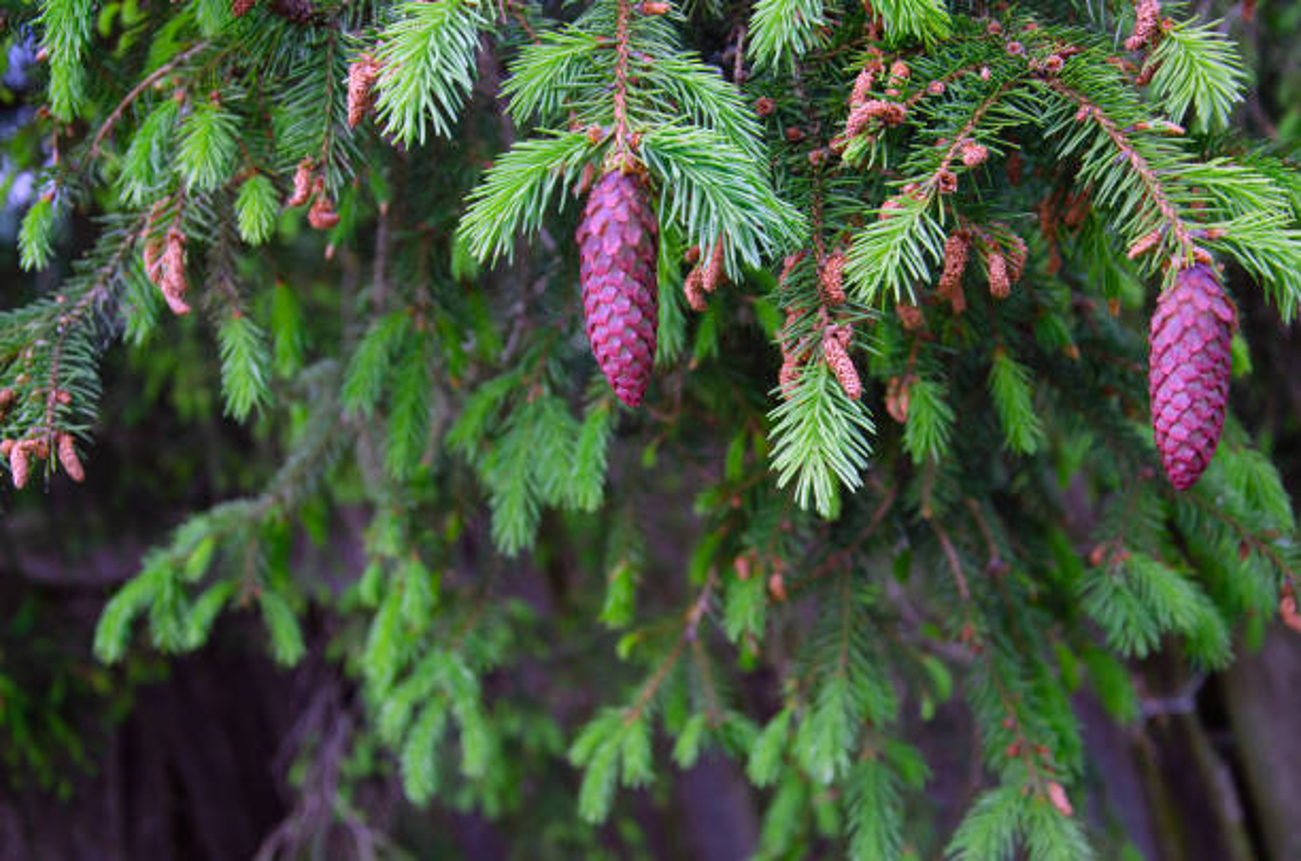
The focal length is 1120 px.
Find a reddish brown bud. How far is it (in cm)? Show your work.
Position in the image: (173, 273)
Opposite edges: (173, 228), (175, 313)
Apparent size = √((175 - 173)² + (313 - 228)²) = 85 px
Actual size ≈ 2.7 cm
Depth = focal length · actual size / apparent size = 1120 · 2.7 / 85 = 35.6 cm
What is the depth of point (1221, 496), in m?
0.45
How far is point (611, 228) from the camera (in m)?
0.27
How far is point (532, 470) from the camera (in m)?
0.46
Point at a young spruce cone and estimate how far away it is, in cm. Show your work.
Position in the image: (619, 281)
Opposite edges: (615, 171), (628, 404)
Apparent size = √((628 - 615)² + (404 - 171)²) = 233 px
Actual size ≈ 5.8 cm
Depth = focal length · actual size / apparent size = 1120 · 5.8 / 233 = 27.9 cm
